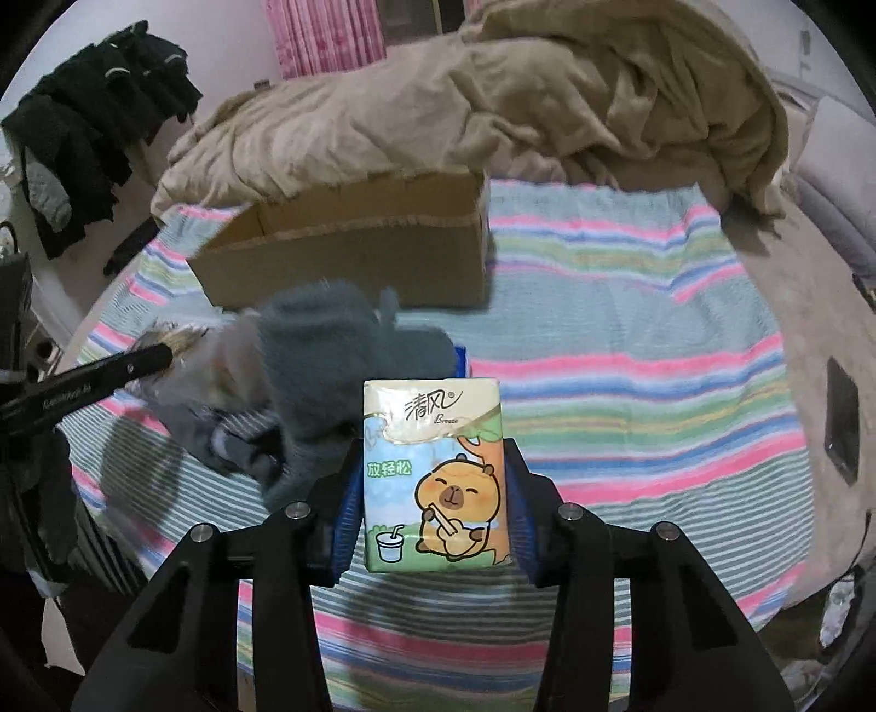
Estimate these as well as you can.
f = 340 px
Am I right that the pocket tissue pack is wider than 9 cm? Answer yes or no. no
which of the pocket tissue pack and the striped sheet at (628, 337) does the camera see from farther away the striped sheet
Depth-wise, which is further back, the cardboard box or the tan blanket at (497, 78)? the tan blanket
